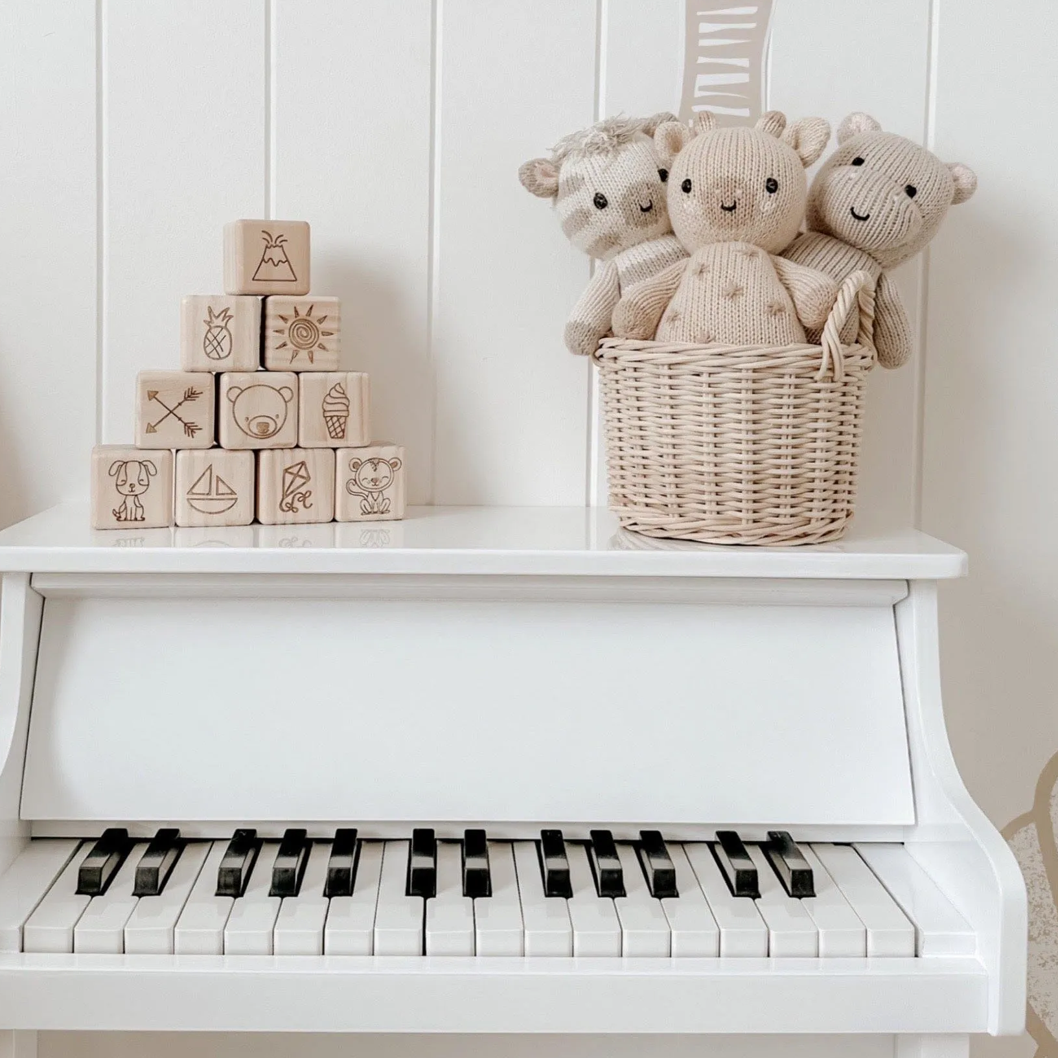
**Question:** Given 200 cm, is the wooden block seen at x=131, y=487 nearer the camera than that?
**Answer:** Yes.

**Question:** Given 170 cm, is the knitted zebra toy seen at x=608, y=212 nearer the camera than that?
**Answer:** Yes.

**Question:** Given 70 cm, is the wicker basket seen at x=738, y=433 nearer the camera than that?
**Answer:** No.

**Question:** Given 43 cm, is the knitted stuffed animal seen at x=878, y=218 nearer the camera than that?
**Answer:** No.

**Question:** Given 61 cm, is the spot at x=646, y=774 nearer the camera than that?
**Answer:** No.

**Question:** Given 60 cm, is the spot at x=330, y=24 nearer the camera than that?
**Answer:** No.

